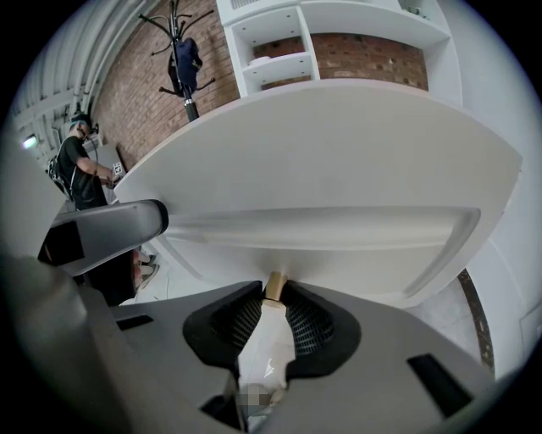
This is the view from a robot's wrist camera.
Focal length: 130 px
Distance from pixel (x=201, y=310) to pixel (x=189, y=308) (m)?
It comes to 0.008 m.

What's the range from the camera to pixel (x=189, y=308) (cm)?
5.6 cm from the camera.

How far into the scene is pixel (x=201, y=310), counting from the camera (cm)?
Approximately 5.7 cm.

